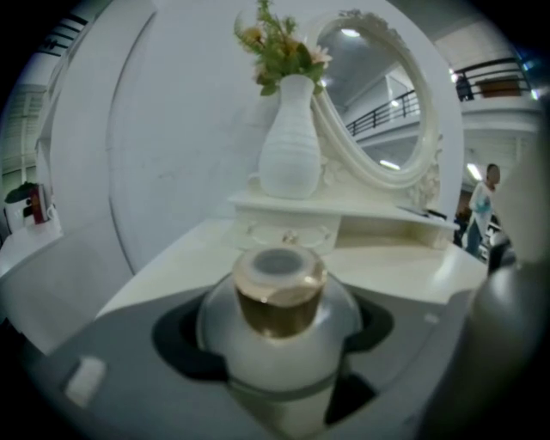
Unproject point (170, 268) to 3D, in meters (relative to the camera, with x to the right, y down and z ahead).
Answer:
(-0.150, 0.069, 0.148)

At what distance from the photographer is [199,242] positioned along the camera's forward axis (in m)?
0.221

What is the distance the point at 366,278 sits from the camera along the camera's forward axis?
0.531 ft

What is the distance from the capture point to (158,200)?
0.327 m

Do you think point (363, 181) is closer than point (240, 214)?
No

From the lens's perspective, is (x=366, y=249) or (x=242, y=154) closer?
(x=366, y=249)

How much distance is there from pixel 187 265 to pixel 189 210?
24.2cm

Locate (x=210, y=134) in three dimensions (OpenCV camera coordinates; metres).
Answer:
(-0.170, -0.224, 0.281)

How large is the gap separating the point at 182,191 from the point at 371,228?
0.531 m

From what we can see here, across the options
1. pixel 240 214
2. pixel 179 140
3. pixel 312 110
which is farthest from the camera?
pixel 179 140

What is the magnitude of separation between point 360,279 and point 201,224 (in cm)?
34.8

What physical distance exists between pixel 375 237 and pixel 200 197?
49.1cm

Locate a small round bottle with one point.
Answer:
[278,331]

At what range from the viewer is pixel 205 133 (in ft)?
0.916

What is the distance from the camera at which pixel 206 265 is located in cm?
16.8

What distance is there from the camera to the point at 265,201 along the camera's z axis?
18.0 centimetres

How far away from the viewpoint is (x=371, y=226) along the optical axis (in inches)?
11.52

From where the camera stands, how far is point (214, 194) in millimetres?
332
